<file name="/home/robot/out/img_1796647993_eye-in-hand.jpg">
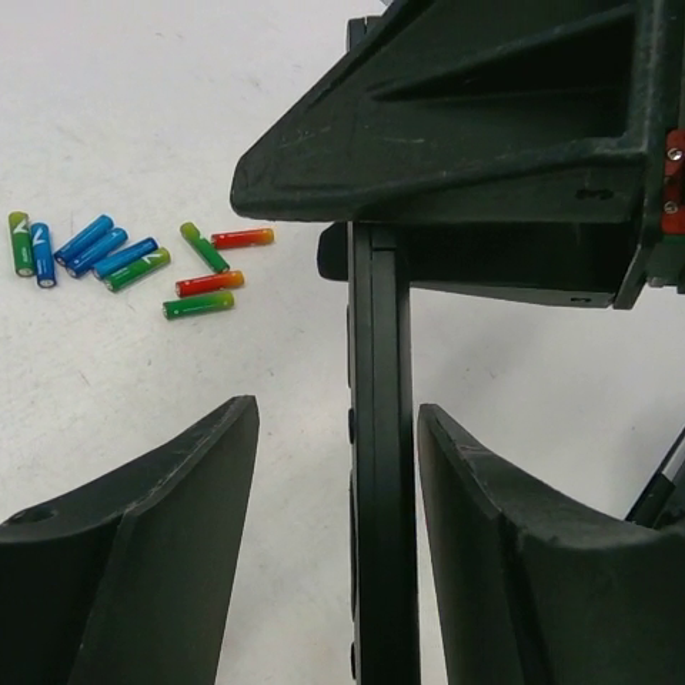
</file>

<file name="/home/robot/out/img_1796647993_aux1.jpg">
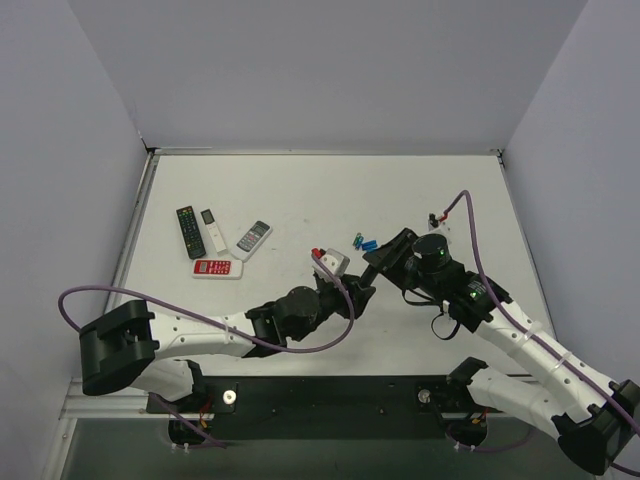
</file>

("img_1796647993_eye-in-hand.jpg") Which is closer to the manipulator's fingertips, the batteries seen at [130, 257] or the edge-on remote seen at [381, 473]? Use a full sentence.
Given the batteries seen at [130, 257] and the edge-on remote seen at [381, 473], the closer one to the gripper is the edge-on remote.
